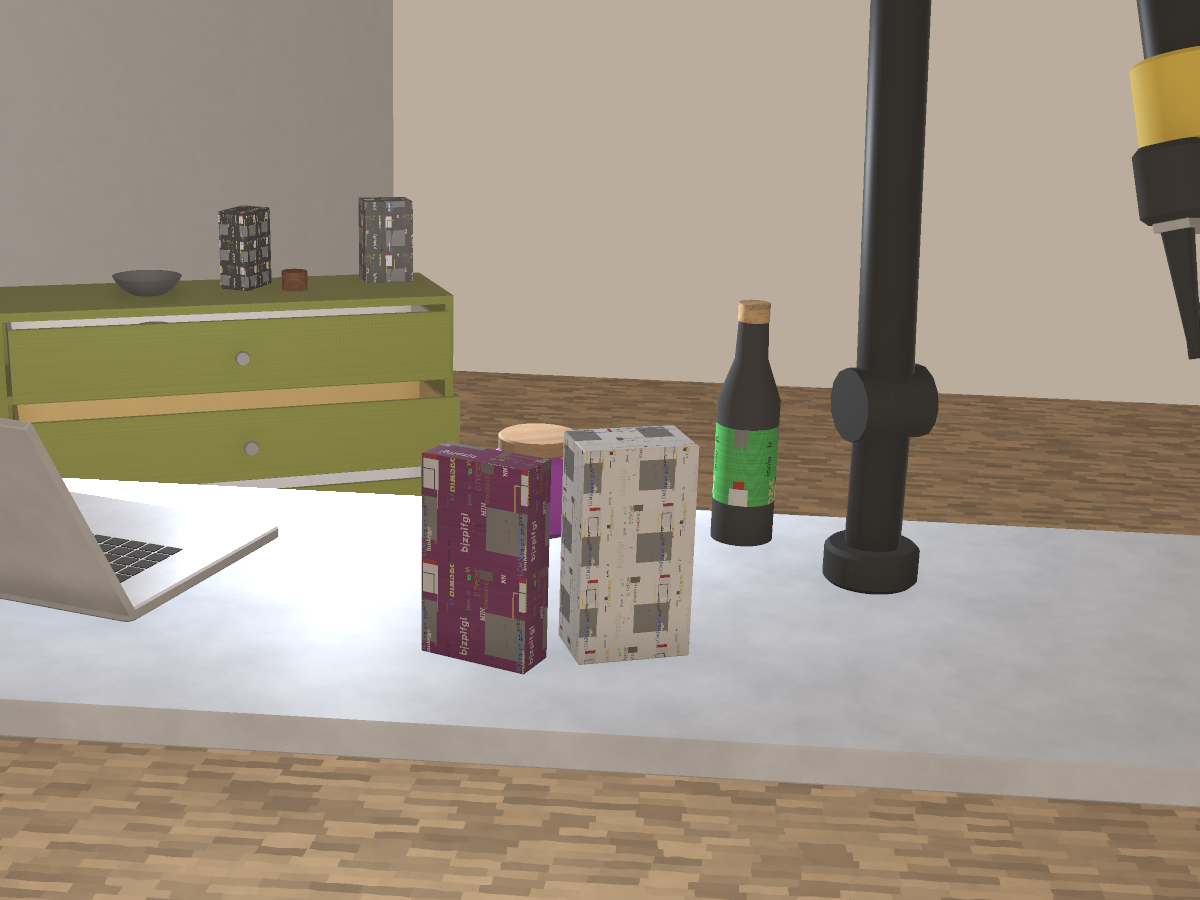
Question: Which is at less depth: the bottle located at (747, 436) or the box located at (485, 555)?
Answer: The box.

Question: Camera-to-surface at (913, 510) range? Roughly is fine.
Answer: ~4.6 m.

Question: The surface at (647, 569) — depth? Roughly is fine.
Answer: ~1.3 m.

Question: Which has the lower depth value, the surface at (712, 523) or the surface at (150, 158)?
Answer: The surface at (712, 523).

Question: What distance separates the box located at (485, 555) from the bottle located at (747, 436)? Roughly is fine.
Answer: ~0.4 m.

